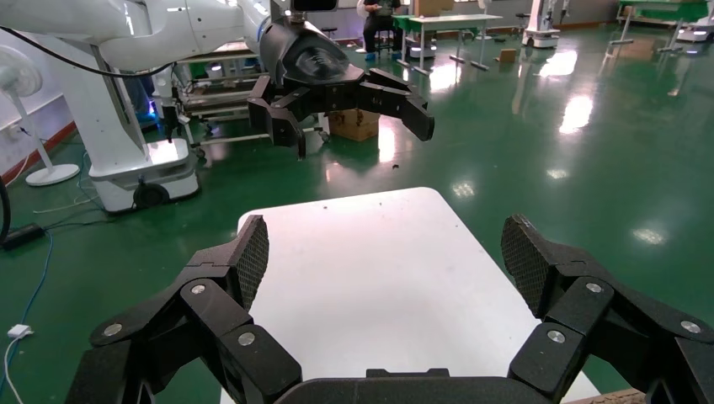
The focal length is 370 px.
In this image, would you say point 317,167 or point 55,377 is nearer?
point 55,377

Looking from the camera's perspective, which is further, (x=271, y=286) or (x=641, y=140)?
(x=641, y=140)

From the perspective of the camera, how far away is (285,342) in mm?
617

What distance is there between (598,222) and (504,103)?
66.96 inches

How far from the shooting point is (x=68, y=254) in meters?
1.63

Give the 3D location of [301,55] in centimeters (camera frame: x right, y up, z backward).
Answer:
(-5.4, 14.3, -34.6)

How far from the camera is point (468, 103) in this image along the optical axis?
3.14 meters

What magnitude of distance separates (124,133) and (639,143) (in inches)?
115.68

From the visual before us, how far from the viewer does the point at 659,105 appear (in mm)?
2886

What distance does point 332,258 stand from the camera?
793mm

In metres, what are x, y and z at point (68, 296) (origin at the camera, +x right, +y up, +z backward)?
(-1.129, -0.352, -1.411)

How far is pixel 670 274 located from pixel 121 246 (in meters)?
2.29

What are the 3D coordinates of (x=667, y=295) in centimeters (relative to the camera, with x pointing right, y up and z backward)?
(111.0, -32.1, -131.1)

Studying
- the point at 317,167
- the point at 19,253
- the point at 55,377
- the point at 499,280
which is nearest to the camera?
the point at 499,280

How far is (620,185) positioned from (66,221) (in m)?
2.90

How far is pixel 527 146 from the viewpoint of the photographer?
238.8 cm

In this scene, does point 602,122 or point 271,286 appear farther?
point 602,122

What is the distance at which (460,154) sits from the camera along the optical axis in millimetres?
2343

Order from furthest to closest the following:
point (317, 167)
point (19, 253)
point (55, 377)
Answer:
point (317, 167), point (19, 253), point (55, 377)

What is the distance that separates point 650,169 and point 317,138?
2056 millimetres

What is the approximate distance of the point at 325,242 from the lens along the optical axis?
0.84 metres

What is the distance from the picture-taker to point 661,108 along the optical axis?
111.75 inches

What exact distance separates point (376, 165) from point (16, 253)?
1827mm
